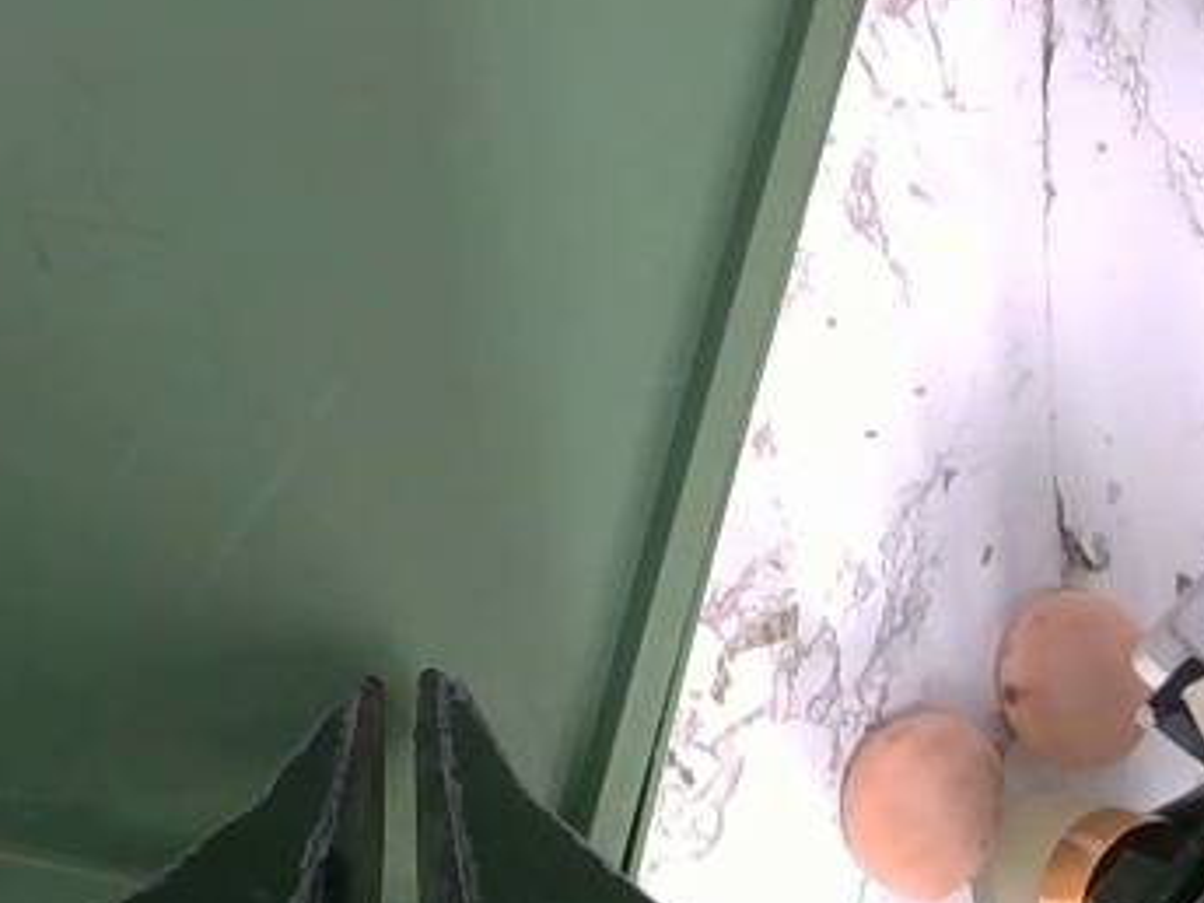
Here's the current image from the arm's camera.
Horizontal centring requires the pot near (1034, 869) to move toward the left.
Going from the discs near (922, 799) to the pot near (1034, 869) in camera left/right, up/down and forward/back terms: 4 centimeters to the right, 3 centimeters down and 2 centimeters forward.
